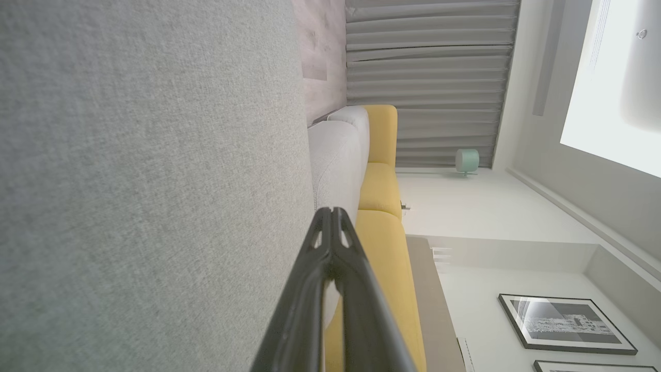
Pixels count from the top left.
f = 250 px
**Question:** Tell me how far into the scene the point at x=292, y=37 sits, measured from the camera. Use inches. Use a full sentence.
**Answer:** From where the picture was taken, the point at x=292, y=37 is about 13 in away.

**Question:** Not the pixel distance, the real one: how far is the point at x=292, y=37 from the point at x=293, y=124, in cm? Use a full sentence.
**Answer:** The point at x=292, y=37 and the point at x=293, y=124 are 12 cm apart.

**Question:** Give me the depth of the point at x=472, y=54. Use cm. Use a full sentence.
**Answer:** In camera coordinates, the point at x=472, y=54 has a depth of 301 cm.

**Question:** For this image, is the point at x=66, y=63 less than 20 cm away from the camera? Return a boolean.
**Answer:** true

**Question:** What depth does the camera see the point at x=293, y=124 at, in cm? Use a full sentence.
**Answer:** The camera sees the point at x=293, y=124 at a depth of 31 cm.

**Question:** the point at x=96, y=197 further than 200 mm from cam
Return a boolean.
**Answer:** false

